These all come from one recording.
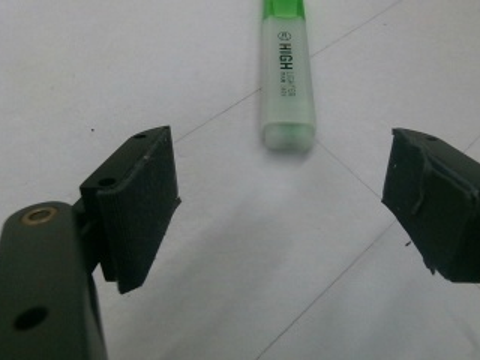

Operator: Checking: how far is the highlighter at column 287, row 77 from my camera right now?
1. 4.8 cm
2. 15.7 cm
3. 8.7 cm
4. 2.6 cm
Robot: 2
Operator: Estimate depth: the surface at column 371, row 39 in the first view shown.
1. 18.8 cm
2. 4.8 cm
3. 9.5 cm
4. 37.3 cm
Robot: 1
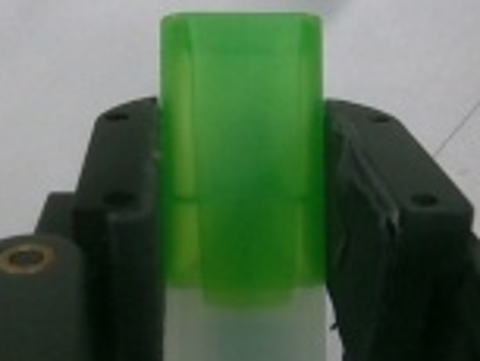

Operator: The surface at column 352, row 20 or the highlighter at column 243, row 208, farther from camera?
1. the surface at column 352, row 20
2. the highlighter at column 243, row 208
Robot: 1
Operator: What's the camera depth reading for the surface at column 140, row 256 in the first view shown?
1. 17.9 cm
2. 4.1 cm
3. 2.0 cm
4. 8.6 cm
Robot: 4
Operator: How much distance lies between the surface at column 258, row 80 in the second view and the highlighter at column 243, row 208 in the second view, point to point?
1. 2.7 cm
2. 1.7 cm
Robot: 2
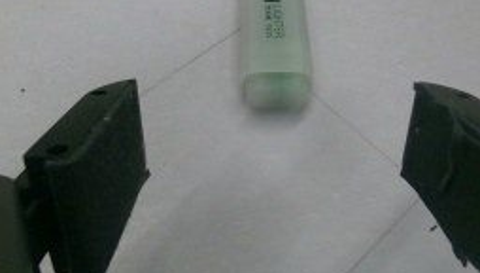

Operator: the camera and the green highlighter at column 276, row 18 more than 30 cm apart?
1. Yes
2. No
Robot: 2
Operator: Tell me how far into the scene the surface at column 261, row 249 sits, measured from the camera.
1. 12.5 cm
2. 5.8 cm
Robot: 1
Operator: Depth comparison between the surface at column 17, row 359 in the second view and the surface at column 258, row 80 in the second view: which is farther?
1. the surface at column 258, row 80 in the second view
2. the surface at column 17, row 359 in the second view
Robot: 1
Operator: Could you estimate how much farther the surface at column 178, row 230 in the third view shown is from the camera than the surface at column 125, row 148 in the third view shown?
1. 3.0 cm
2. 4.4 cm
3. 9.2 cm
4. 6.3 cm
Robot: 1
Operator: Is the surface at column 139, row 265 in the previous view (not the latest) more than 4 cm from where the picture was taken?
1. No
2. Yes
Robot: 2
